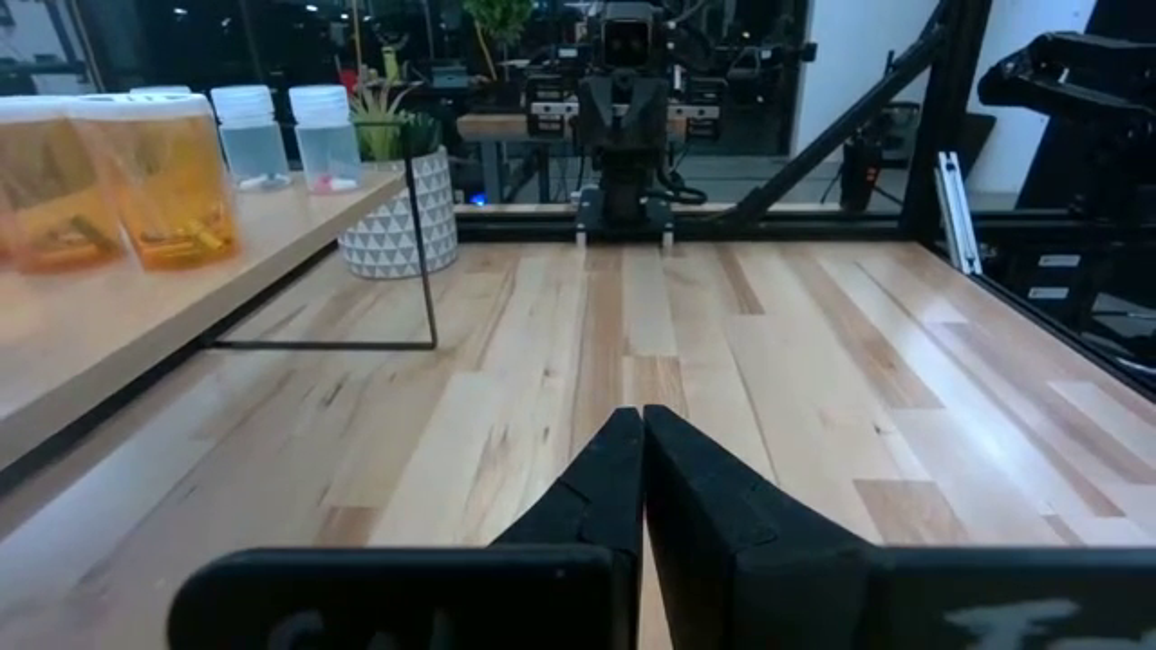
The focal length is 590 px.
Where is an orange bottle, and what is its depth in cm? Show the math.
Location: (150, 132)
Edges: (136, 95), (178, 267)
Apparent size = √((178 - 136)² + (267 - 95)²) = 177 px
Real size ≈ 6.7 cm
Distance = focal length · real size / apparent size = 590 · 6.7 / 177 = 22.3 cm
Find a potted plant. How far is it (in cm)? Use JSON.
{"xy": [380, 242], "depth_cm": 61.9}
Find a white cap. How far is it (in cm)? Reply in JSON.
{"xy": [318, 102], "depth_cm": 35.0}
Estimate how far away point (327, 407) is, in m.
0.415
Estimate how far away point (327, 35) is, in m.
3.646
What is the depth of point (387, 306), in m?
0.572
